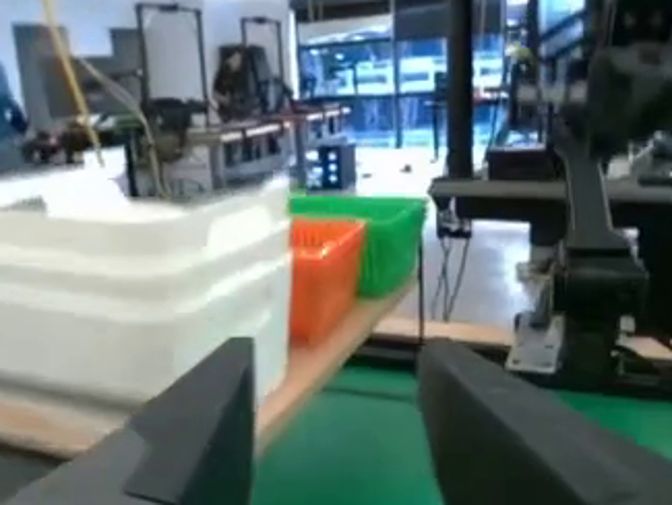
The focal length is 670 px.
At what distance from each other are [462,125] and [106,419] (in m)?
0.973

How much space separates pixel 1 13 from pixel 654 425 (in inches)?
190.39

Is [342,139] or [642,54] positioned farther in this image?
[342,139]

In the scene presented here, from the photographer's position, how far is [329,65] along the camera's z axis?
421.2cm

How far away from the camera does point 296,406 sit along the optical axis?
40.6 centimetres

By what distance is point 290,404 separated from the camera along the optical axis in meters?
0.400

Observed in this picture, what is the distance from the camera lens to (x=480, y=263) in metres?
1.108

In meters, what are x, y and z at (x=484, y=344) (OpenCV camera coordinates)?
(0.171, 0.108, 0.798)

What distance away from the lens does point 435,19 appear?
4.220m

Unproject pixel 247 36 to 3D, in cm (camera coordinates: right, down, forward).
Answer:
(-62.9, -150.5, 465.0)

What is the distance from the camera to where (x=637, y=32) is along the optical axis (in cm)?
51.4

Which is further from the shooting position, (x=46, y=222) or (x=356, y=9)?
(x=356, y=9)

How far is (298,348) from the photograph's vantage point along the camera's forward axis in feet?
1.552

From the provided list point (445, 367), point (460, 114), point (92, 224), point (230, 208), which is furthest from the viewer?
point (460, 114)

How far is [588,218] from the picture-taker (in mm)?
731

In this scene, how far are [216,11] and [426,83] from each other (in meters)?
1.585

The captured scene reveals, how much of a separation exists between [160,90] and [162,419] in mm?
4615

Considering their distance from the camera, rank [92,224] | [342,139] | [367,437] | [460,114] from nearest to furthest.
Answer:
[92,224] → [367,437] → [460,114] → [342,139]

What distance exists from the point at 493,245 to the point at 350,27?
137.43 inches

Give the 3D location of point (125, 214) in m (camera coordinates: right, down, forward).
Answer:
(-0.102, -0.018, 0.315)

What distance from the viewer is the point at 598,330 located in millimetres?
721

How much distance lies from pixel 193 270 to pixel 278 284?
82 mm

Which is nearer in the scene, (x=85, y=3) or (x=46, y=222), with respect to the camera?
(x=46, y=222)
